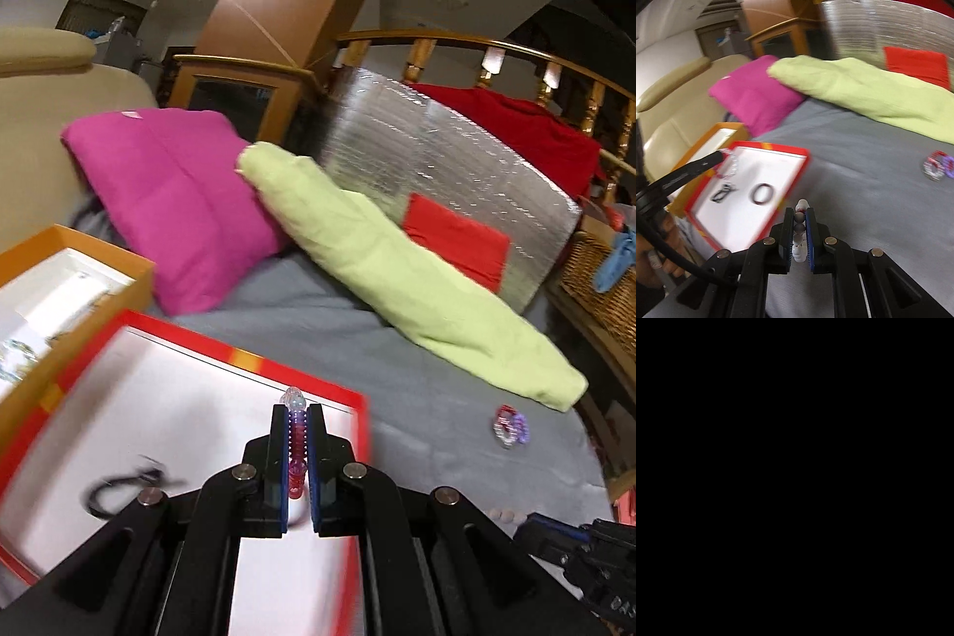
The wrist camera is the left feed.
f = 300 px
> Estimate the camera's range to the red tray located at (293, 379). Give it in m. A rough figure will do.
About 0.29 m.
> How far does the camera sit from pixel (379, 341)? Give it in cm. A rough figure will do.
Maybe 45 cm.
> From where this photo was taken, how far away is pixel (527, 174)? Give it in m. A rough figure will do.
Somewhere near 0.79 m.
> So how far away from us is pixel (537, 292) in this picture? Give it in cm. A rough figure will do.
It's about 101 cm away.
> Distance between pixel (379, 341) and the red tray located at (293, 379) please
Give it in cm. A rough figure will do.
About 21 cm, straight-line.
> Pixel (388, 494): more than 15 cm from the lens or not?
Nope
